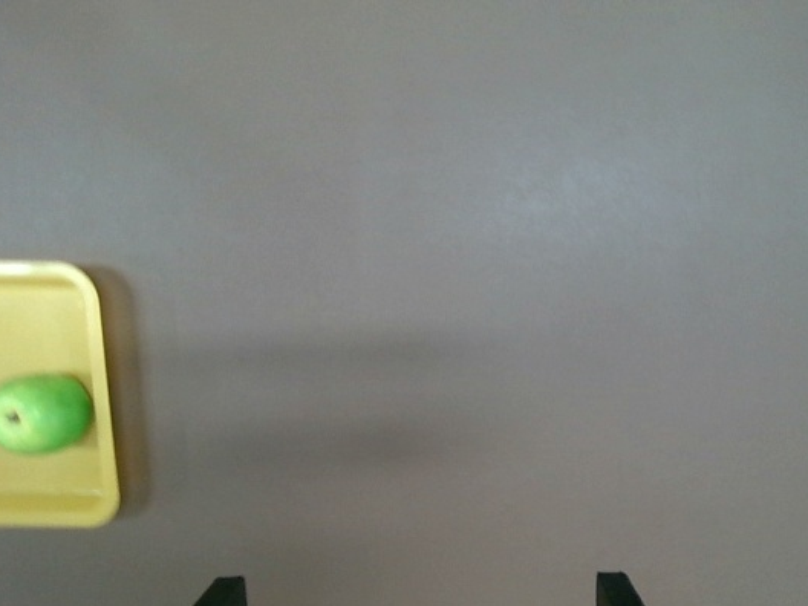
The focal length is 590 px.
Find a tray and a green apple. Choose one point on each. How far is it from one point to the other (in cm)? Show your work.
Tray: pixel (34, 312), depth ≈ 58.4 cm
Green apple: pixel (37, 413), depth ≈ 53.4 cm
Gap in the image plane ≈ 10.5 cm
Depth gap = 58.4 - 53.4 = 5.0 cm
Distance = √(gap in the image plane² + depth gap²) = √(10.5² + 5.0²) = 11.6 cm
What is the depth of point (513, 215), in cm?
55.4
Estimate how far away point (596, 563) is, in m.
0.62
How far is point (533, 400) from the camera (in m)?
0.59
